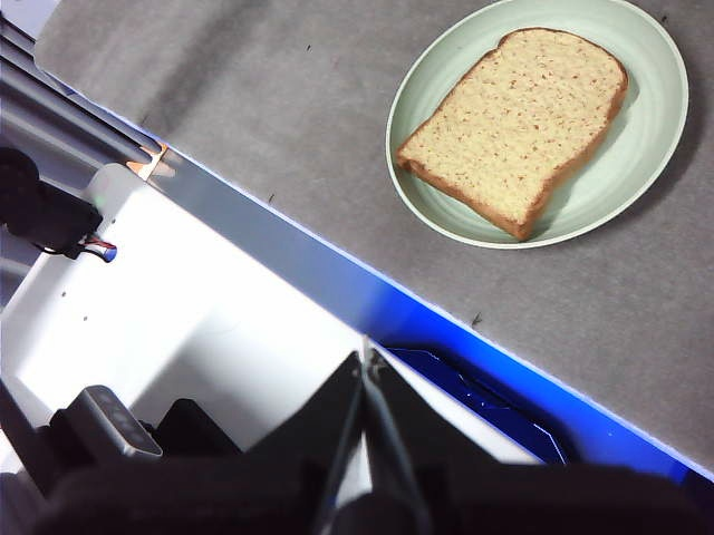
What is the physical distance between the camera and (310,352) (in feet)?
1.267

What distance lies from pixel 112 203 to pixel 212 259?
0.163 m

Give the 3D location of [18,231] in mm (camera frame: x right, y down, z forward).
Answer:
(-308, -31, 448)

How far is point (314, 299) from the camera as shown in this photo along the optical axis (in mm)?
411

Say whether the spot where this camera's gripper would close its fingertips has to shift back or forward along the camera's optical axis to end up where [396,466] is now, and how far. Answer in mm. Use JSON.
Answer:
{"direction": "back", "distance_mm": 48}

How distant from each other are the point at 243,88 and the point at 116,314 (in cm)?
25.3

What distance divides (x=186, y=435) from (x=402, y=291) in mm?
204

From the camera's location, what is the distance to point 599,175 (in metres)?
0.330

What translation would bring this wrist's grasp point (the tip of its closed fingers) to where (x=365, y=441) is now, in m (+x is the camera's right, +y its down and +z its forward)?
(0.000, 0.015, -0.016)

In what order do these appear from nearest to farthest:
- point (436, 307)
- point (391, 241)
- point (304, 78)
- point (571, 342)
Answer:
point (571, 342), point (436, 307), point (391, 241), point (304, 78)

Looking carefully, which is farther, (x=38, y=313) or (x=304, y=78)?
(x=38, y=313)

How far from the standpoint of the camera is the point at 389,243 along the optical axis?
388mm

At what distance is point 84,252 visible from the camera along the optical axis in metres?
0.505

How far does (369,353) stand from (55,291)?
51.7 cm

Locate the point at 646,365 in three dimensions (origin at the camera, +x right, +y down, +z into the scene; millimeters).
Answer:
(162, 58, 293)

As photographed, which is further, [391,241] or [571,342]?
[391,241]

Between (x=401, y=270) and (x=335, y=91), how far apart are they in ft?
0.607

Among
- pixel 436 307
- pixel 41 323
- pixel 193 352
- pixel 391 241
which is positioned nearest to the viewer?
pixel 436 307

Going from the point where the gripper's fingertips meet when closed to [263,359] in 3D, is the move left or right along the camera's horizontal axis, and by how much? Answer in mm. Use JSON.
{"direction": "left", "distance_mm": 81}

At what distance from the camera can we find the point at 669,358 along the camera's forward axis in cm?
28.9

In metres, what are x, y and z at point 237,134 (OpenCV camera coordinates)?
(-0.125, -0.128, 0.489)

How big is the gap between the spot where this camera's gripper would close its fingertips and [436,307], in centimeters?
23.0

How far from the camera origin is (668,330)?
293 millimetres

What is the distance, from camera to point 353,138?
0.430 m

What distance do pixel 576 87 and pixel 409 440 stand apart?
319 mm

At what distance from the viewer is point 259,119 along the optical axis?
0.482 meters

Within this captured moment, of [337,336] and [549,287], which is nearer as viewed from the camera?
[549,287]
